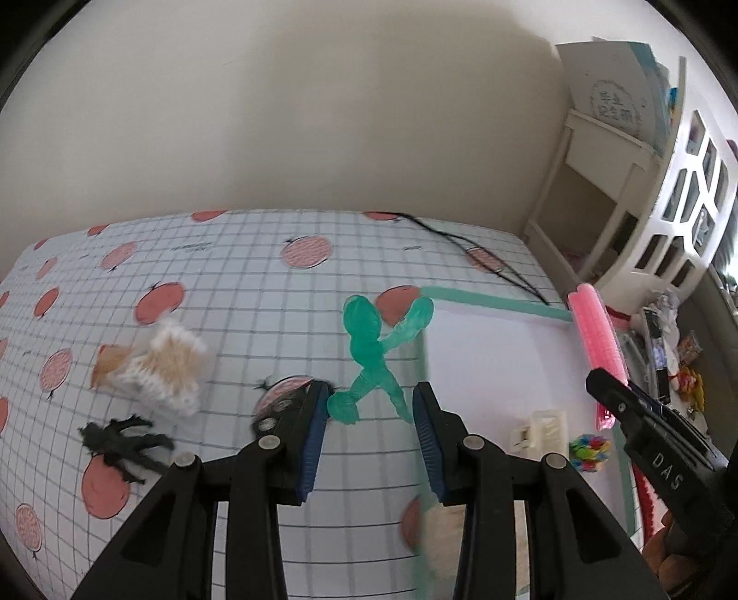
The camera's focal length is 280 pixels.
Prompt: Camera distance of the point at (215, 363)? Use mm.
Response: about 235 millimetres

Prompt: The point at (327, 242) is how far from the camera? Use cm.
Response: about 37.5 centimetres

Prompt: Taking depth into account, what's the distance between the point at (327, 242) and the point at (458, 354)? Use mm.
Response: about 226 millimetres

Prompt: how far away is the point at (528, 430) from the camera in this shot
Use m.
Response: about 0.200 metres

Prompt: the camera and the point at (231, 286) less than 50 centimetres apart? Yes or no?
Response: yes

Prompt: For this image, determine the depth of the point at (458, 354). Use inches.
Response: about 10.7 inches

